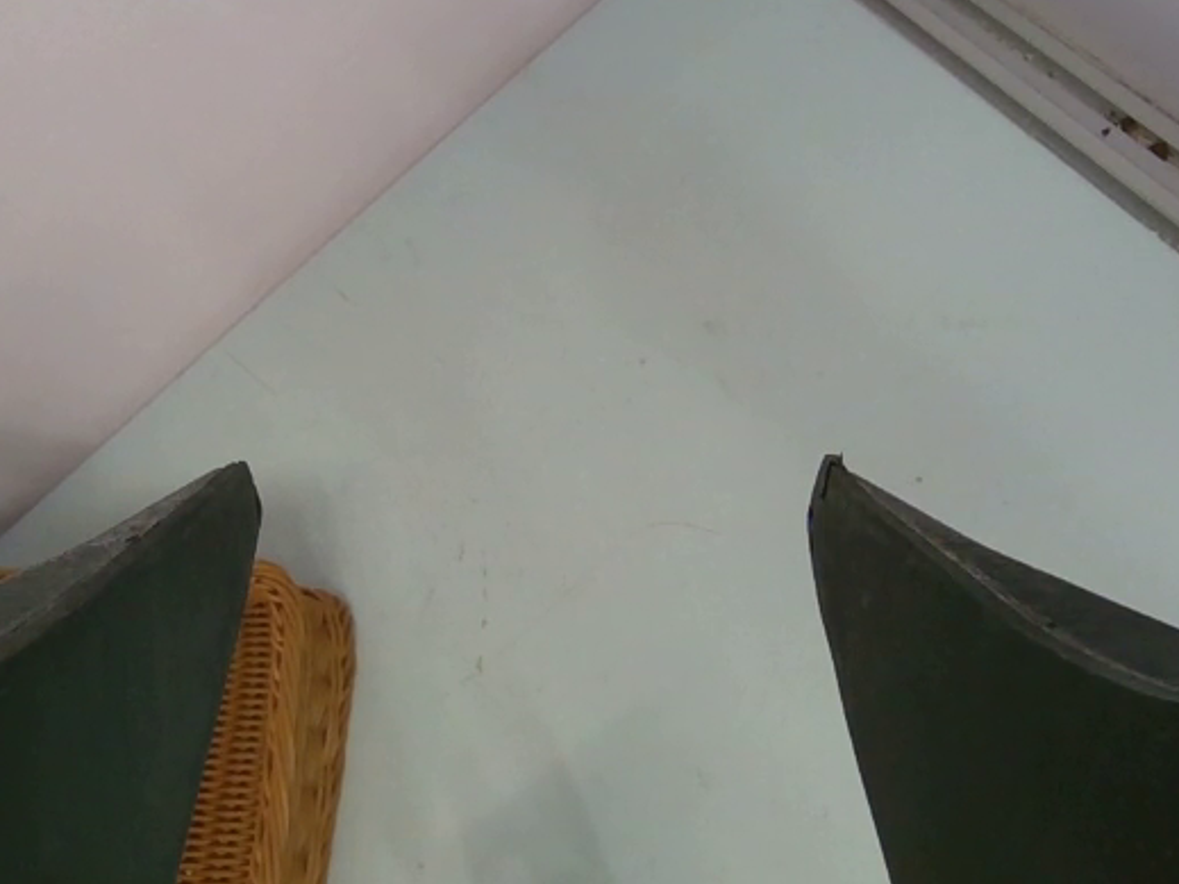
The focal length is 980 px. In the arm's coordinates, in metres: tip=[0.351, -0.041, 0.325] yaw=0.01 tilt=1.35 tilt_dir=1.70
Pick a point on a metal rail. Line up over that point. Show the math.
Metal rail: at (1159, 182)
Where the gripper would land: (899, 706)
Error right in the image ≈ 0.147 m
Error up in the image ≈ 0.224 m
Image right, in the arm's axes = (cos(yaw), sin(yaw)) = (cos(0.01), sin(0.01)) = (1.000, 0.010)
Image up, in the arm's axes = (-sin(yaw), cos(yaw)) = (-0.010, 1.000)
Move = error right × image right + error up × image up = 0.147 × (1.000, 0.010) + 0.224 × (-0.010, 1.000) = (0.145, 0.225) m
Target = tip + move = (0.351, -0.041) + (0.145, 0.225) = (0.496, 0.184) m
Distance to move = √(0.145² + 0.225²) = 0.268 m
Lined up before the move (within 0.02 m)? 0.268 ≥ 0.02, so no
